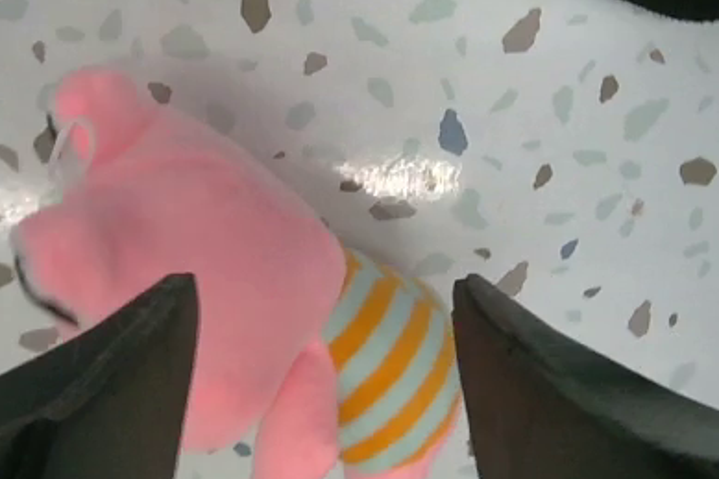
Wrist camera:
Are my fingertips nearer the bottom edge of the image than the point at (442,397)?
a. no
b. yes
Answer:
a. no
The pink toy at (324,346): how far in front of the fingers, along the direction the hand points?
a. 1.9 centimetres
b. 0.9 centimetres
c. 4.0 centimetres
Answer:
c. 4.0 centimetres
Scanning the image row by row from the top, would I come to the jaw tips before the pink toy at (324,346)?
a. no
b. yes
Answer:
b. yes
